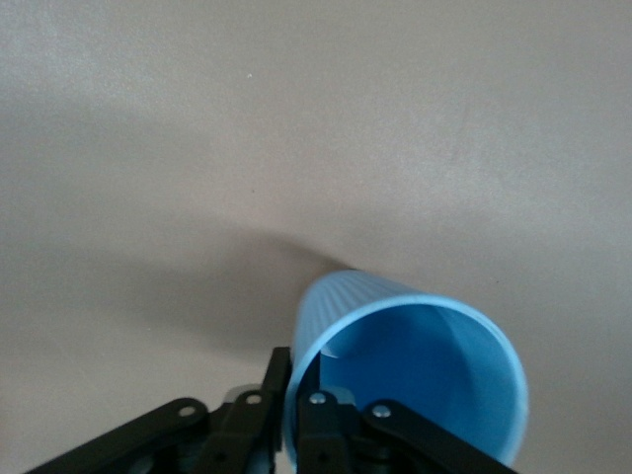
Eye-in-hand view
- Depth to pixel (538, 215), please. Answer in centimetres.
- 23 cm
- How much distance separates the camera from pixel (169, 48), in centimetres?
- 19 cm
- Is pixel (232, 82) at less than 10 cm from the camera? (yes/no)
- no
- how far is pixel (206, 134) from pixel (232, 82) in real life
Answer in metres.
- 0.03 m
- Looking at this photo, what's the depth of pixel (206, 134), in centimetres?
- 20 cm
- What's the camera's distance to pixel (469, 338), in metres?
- 0.17 m
